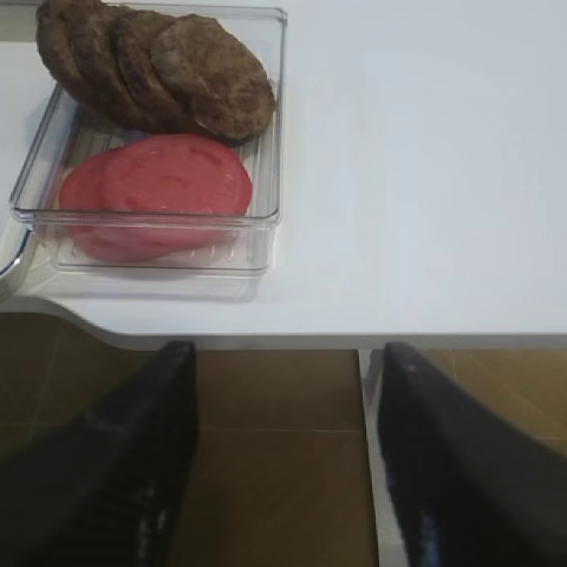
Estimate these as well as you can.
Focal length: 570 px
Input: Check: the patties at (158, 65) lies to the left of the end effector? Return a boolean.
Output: true
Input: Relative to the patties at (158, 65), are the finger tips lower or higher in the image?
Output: lower
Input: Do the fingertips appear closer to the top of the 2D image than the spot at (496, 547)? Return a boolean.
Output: true
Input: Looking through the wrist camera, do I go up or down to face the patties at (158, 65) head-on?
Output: up
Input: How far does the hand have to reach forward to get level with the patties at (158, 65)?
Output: 25.0 centimetres
